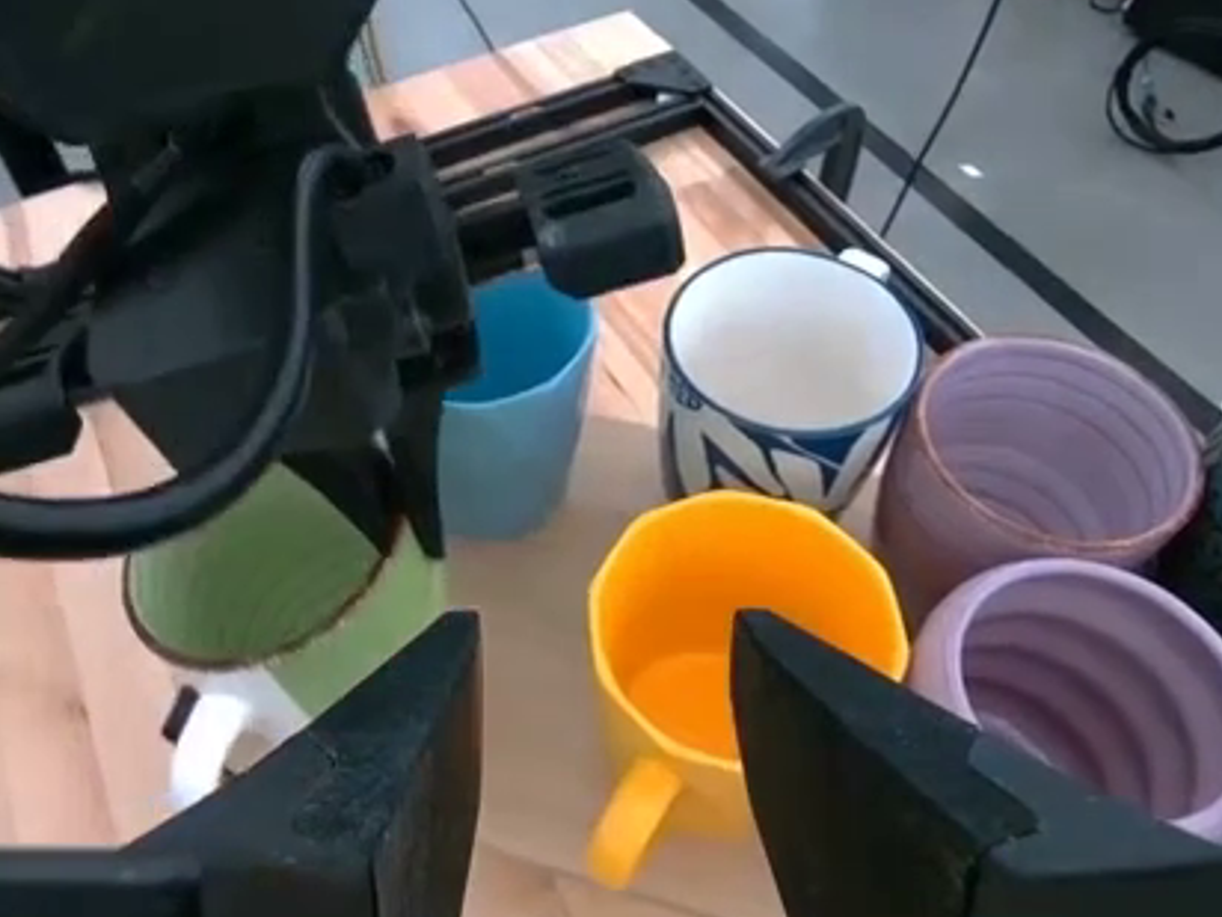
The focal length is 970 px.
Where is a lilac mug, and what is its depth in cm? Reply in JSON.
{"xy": [1063, 654], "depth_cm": 28.5}
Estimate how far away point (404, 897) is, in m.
0.066
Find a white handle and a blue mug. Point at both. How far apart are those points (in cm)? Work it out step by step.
White handle: pixel (220, 713), depth ~ 27.2 cm
Blue mug: pixel (793, 336), depth ~ 32.5 cm
Offset across the image ~ 21.1 cm
Depth offset = 32.5 - 27.2 = 5.3 cm
Distance = sqrt(offset across the image**2 + depth offset**2) = sqrt(21.1**2 + 5.3**2) = 21.8 cm
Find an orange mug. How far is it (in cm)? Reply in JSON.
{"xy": [734, 550], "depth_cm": 31.1}
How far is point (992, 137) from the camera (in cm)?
215.7
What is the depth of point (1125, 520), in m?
0.311
